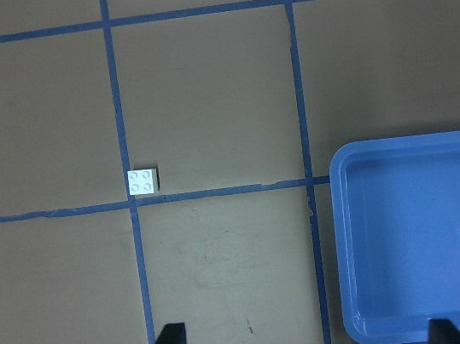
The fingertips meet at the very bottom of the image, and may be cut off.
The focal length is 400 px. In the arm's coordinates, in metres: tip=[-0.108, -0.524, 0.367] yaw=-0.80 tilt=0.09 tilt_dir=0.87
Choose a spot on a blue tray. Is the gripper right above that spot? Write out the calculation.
Blue tray: pixel (439, 212)
Going straight down, the gripper lands at: (288, 224)
Offset right in the image ≈ 0.201 m
Offset up in the image ≈ 0.014 m
Image right, in the arm's axes = (cos(yaw), sin(yaw)) = (cos(-0.80), sin(-0.80)) = (0.697, -0.717)
Image up, in the arm's axes = (-sin(yaw), cos(yaw)) = (0.717, 0.697)
Move = offset right × image right + offset up × image up = 0.201 × (0.697, -0.717) + 0.014 × (0.717, 0.697) = (0.150, -0.134) m
Goal = tip + move = (-0.108, -0.524) + (0.150, -0.134) = (0.042, -0.658) m
Length of the move = √(0.150² + (-0.134)²) = 0.201 m
Lined up (within 0.02 m)? 0.201 ≥ 0.02, so no
